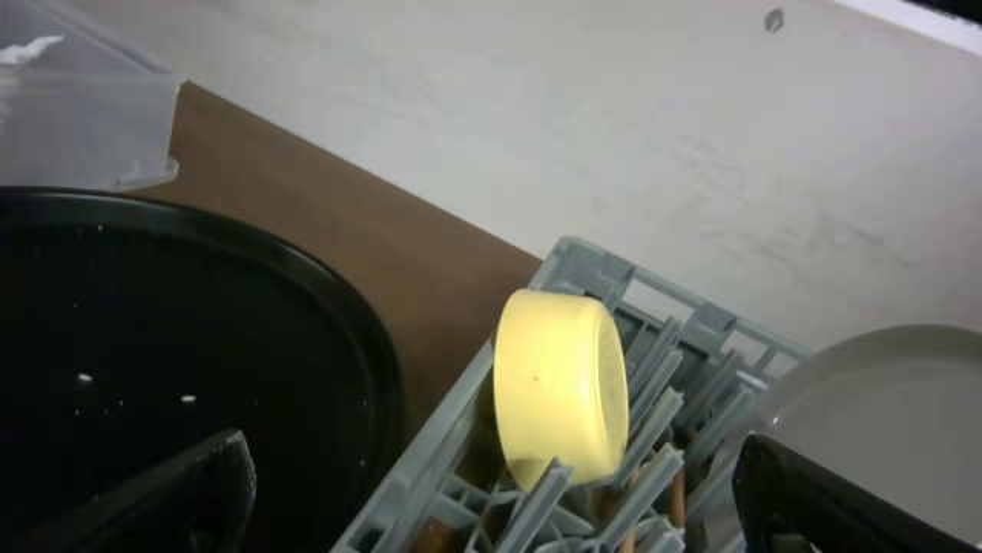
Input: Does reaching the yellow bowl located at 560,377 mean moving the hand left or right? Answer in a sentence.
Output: In the photo, the yellow bowl is found to the right of the gripper.
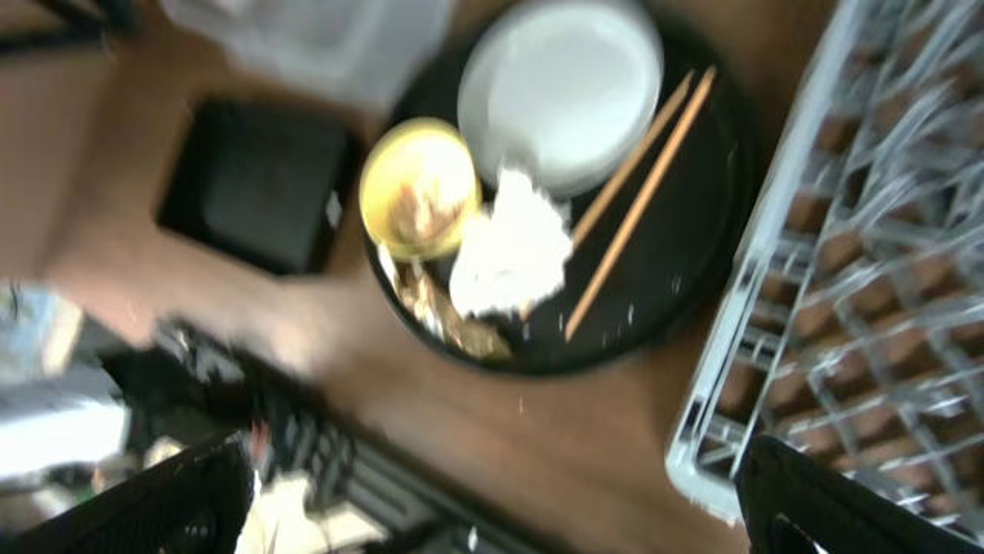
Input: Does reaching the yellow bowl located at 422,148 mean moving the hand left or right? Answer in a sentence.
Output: In the photo, the yellow bowl is found to the left of the gripper.
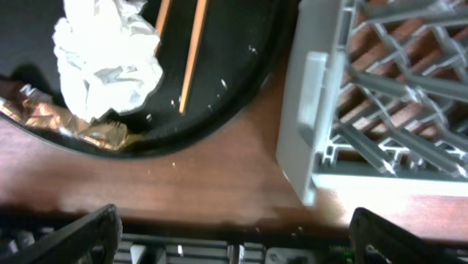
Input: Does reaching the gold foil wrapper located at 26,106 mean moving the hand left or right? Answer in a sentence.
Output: In the photo, the gold foil wrapper located at 26,106 is found to the left of the gripper.
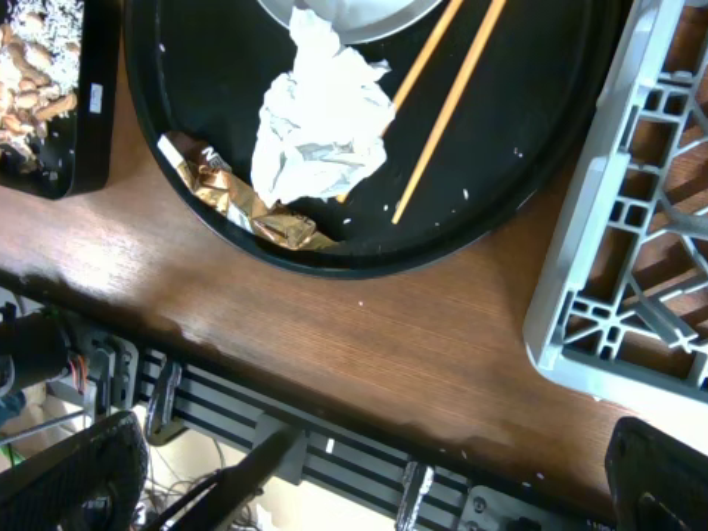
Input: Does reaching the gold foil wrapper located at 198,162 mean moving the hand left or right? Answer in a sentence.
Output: In the photo, the gold foil wrapper is found to the left of the gripper.
